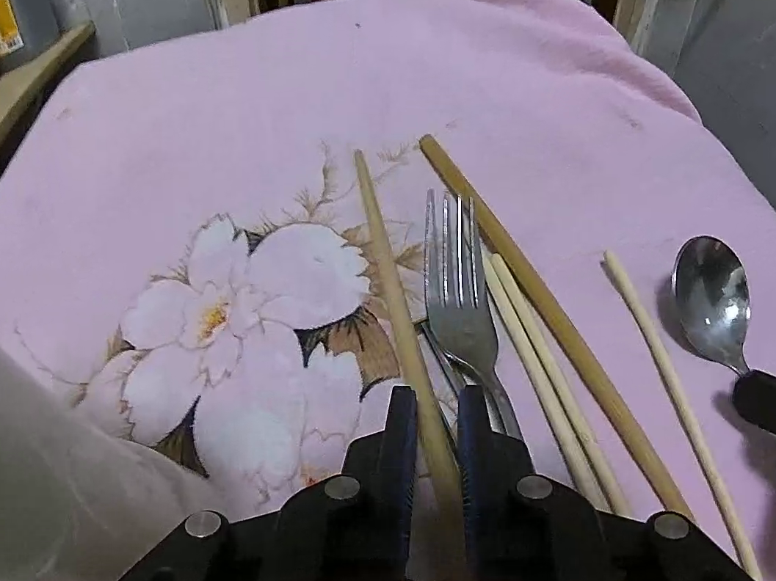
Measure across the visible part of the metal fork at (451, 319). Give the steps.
Actual size ≈ 2.2 cm
Opposite edges: (428, 324), (490, 311)
Apparent size = √((490 − 428)² + (324 − 311)²) = 63 px
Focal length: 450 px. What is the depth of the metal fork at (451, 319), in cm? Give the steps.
Distance from the camera = focal length × actual size / apparent size = 450 × 2.2 / 63 = 15.7 cm
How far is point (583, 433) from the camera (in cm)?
13.0
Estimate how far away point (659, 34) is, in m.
0.715
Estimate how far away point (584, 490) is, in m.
0.120
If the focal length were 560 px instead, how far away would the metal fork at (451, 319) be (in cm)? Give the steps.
Distance from the camera = focal length × actual size / apparent size = 560 × 2.2 / 63 = 19.6 cm
